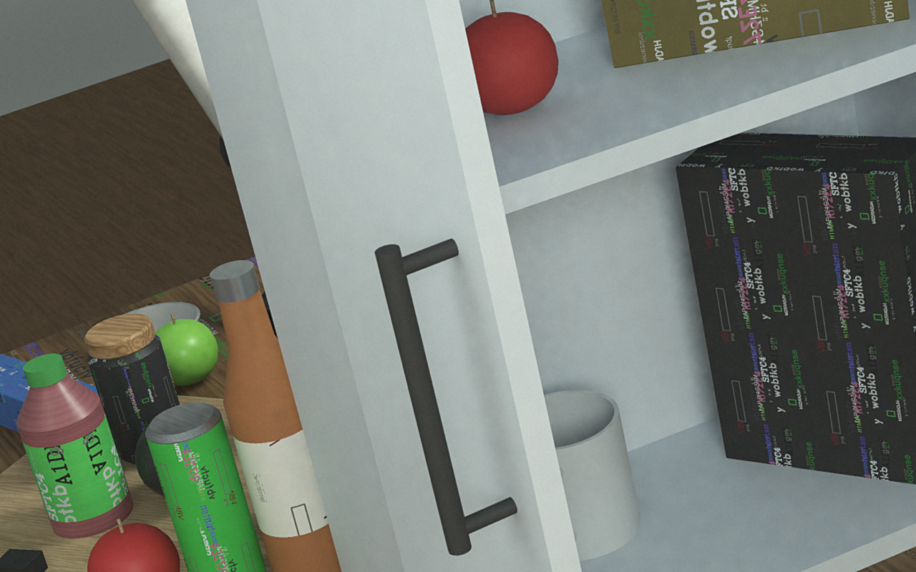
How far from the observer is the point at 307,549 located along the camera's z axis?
1.33 m

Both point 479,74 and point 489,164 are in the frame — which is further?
point 479,74

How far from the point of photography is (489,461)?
2.900 feet

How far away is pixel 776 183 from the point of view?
4.004ft

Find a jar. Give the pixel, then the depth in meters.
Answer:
[129,377], 1.523 meters

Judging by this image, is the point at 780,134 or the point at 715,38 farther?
the point at 780,134

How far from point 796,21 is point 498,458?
421 mm

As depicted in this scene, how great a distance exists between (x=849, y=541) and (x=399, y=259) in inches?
20.62

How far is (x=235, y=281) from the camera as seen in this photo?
1262 millimetres

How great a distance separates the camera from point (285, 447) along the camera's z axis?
1.30m

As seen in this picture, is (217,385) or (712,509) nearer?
(712,509)

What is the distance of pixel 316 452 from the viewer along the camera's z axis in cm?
126.3

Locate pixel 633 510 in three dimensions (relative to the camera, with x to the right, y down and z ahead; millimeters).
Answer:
(117, 150, 1279)

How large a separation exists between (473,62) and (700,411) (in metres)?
0.39

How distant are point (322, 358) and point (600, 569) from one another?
0.25 meters

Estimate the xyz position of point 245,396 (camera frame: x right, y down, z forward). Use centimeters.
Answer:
(-14.2, 7.4, 128.5)

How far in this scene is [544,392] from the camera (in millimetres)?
1344

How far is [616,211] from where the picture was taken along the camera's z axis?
1321 millimetres
